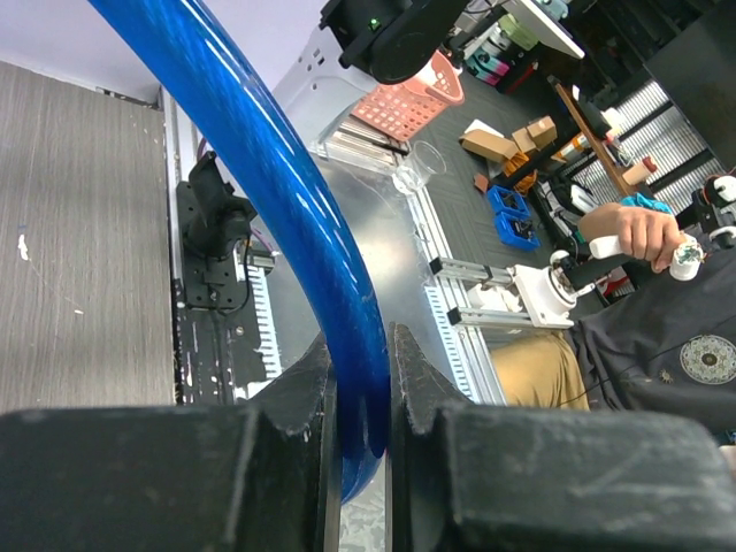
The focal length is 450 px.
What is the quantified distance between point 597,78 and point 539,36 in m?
3.735

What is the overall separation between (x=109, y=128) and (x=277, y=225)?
0.683 metres

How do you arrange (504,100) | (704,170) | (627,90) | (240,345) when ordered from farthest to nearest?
(504,100), (627,90), (704,170), (240,345)

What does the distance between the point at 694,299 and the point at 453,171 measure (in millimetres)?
2265

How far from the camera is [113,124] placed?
2.085ft

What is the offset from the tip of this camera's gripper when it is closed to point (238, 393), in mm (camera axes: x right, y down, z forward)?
(-154, 123, 395)

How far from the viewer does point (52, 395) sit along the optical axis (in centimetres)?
43.3

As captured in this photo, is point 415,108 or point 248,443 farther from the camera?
point 415,108

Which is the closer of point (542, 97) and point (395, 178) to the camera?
point (395, 178)

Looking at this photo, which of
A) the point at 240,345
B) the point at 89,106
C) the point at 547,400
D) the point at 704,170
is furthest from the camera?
the point at 704,170

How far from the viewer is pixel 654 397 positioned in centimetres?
99.7

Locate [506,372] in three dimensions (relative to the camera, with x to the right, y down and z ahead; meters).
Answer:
(0.290, 0.197, 0.946)

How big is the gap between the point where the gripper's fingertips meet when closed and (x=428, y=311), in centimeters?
70.9

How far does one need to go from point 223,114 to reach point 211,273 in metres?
0.555

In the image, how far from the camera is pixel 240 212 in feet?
1.736

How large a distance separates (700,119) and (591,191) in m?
0.830

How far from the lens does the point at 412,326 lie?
2.620 feet

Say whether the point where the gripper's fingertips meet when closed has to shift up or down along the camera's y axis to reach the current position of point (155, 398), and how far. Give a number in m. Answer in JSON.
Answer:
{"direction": "down", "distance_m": 0.114}

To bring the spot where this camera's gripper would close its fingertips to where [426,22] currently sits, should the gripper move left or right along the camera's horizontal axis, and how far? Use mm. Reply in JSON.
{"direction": "right", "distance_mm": 49}

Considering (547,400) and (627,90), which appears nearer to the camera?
(547,400)

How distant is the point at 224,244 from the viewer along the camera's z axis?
22.76 inches

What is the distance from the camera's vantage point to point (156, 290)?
55.0 cm

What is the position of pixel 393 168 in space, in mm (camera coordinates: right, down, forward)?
(59, -253, 1042)

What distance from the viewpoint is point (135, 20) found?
6.7cm

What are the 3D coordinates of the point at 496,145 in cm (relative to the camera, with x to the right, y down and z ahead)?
(99.3, -102.9, 349.3)

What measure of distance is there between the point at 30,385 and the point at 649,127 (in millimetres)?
4070

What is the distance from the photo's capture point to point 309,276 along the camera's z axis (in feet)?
0.267
